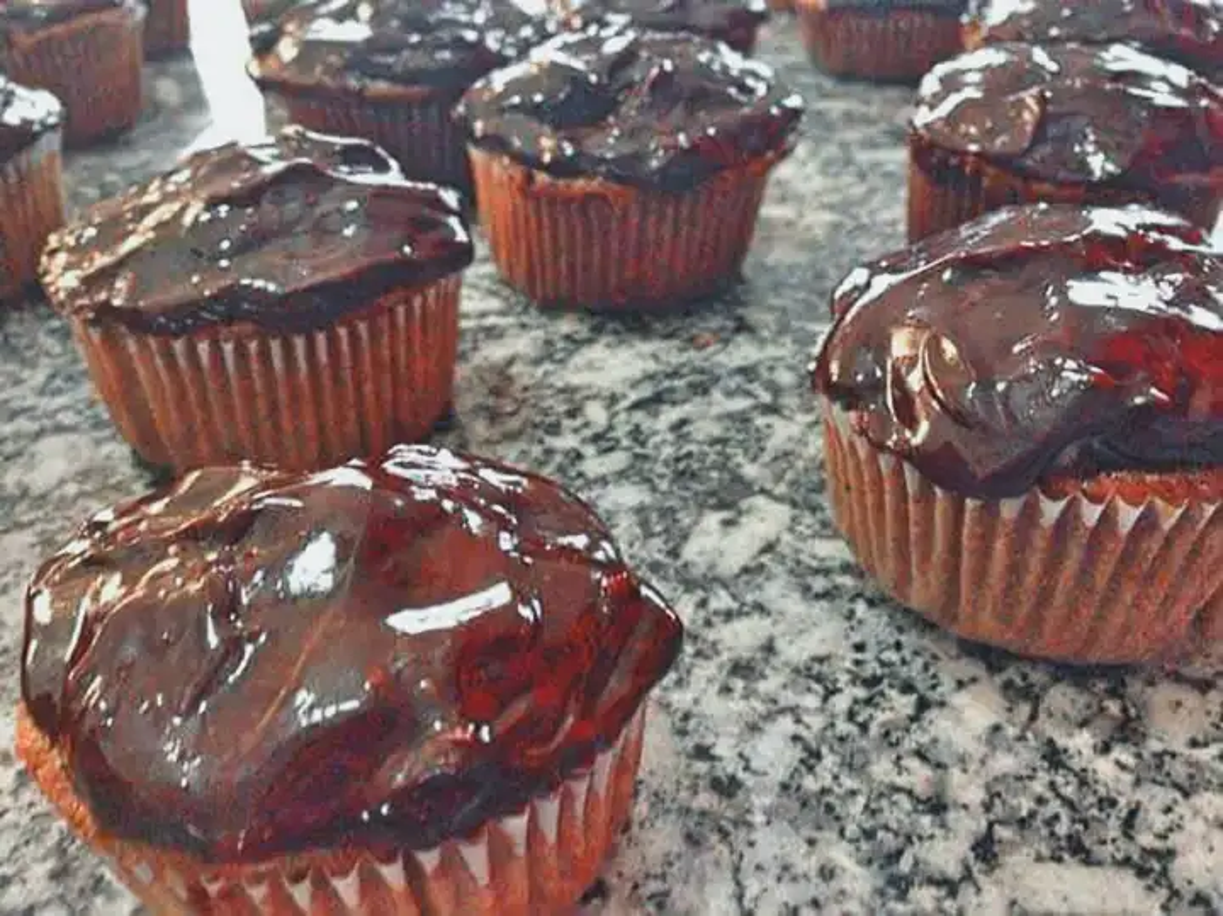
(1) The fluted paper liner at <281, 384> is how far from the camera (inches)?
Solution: Approximately 13.6 in.
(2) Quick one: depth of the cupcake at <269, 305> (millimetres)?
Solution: I'd estimate 336 mm.
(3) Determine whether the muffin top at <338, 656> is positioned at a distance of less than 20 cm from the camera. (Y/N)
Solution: N.
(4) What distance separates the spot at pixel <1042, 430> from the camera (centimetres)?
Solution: Somewhere near 29.6 cm.
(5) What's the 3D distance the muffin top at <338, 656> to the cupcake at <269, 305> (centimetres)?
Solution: Straight line: 8.9 cm.
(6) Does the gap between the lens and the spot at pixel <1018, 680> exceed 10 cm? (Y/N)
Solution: Y.
